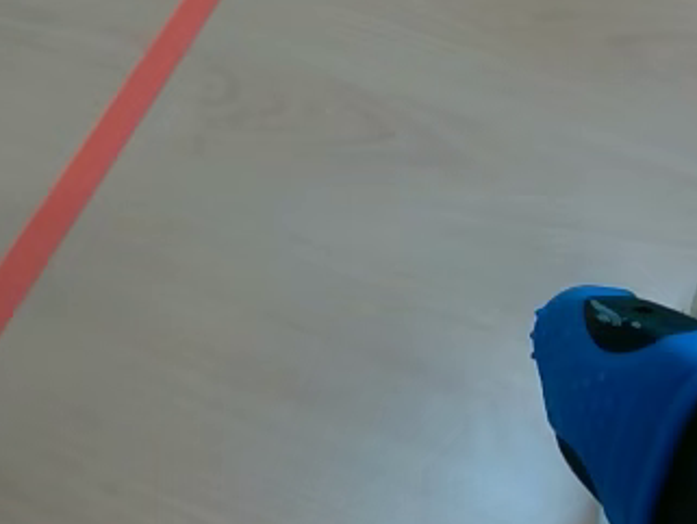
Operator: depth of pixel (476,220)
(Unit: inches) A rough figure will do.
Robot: The camera is 16in from pixel (476,220).
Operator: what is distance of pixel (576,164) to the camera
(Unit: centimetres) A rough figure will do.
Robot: The camera is 42cm from pixel (576,164).
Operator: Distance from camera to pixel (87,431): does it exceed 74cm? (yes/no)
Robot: no
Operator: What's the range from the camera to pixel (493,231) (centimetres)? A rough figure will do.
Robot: It's roughly 40cm from the lens.
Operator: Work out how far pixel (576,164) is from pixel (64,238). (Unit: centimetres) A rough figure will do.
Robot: 24cm or so.
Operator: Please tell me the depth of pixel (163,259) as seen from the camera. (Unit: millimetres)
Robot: The depth is 380mm.
